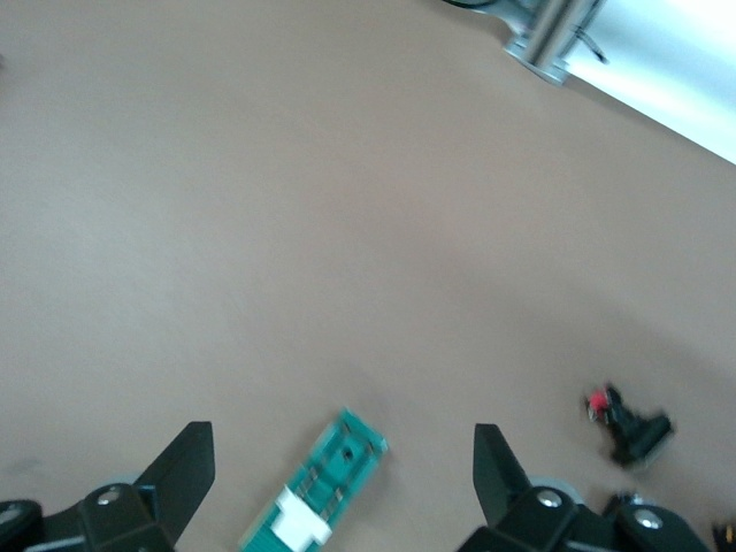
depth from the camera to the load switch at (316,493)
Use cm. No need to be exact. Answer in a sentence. The estimated depth of the load switch at (316,493) from the camera is 30 centimetres.
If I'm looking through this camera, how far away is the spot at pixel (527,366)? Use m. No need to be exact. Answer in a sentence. From where the picture was taken, the spot at pixel (527,366) is about 0.40 metres away.
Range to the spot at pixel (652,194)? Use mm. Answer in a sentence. Looking through the camera, the spot at pixel (652,194) is about 514 millimetres away.
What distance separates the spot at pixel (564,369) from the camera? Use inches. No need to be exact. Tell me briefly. The depth of the spot at pixel (564,369) is 16 inches.
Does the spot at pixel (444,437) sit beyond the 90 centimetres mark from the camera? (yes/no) No.
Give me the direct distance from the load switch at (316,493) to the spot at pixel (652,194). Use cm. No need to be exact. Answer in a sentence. Between the load switch at (316,493) and the spot at pixel (652,194), the distance is 49 centimetres.
